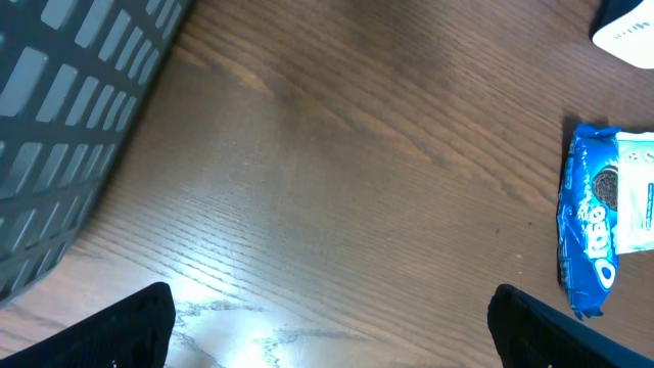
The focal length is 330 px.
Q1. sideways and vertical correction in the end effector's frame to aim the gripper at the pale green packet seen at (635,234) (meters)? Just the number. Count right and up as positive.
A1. 0.321, -0.126

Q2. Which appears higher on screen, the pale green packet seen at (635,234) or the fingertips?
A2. the pale green packet seen at (635,234)

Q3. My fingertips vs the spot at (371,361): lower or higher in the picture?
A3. higher

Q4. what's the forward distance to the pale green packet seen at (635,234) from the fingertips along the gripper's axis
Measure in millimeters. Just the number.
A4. 216

